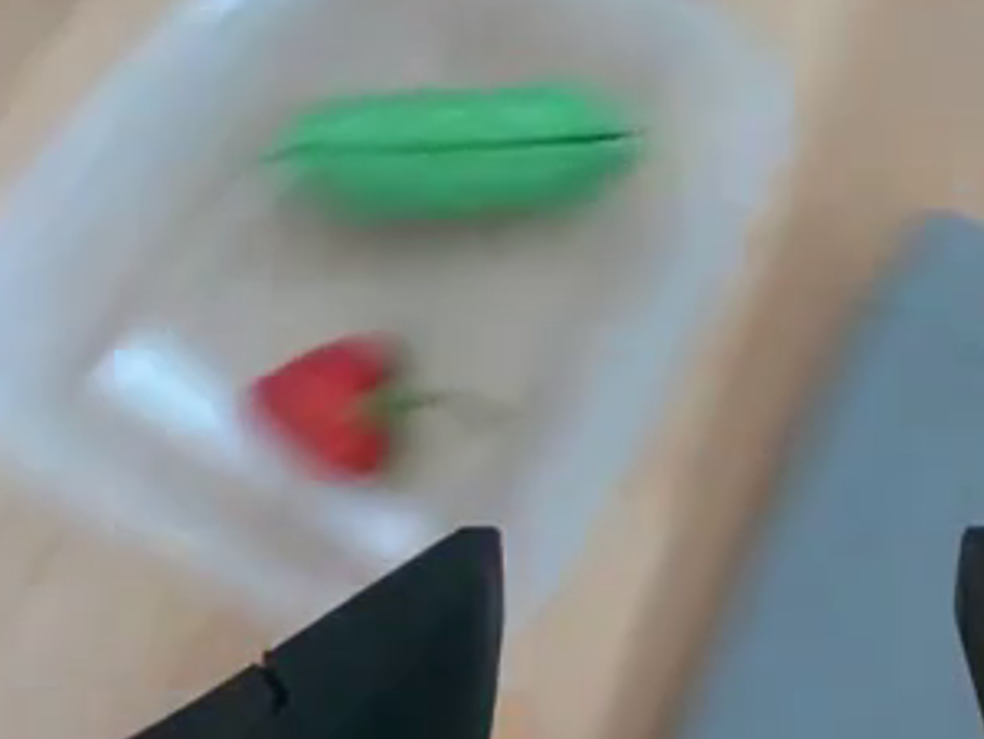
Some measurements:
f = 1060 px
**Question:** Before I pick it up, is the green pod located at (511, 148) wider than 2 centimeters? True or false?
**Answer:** true

